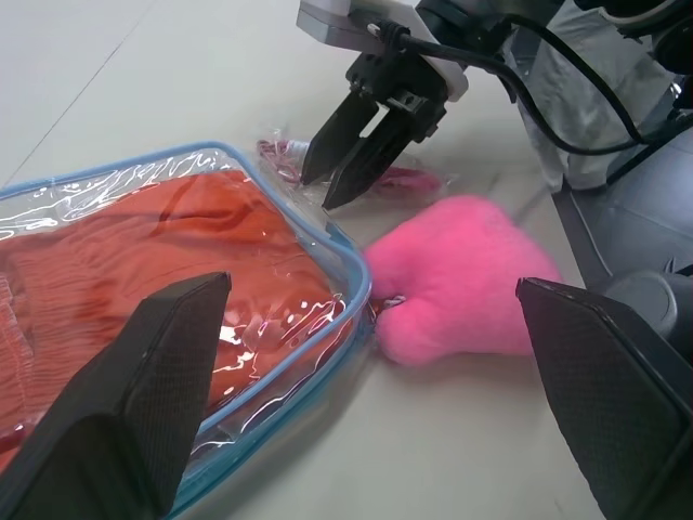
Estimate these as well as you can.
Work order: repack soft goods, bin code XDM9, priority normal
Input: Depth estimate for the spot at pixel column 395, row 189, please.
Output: about 11.6 in
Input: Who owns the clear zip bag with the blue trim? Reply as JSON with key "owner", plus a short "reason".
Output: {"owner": null, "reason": "can't tell ownership from the photo"}
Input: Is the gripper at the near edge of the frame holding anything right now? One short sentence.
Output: No, its jaws are open and nothing is gripped between them.
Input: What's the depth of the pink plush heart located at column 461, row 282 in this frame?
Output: about 8.3 in
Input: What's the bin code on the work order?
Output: XDM9
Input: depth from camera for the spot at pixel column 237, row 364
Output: about 7.6 in
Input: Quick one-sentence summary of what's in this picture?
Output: A wrist-camera view of open black gripper jaws over a pale tabletop, with a clear blue-trimmed bag of orange-red fabric, a fuzzy pink plush item, a small clear plastic packet and a second robot gripper beyond.
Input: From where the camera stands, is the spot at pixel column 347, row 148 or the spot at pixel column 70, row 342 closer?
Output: the spot at pixel column 70, row 342
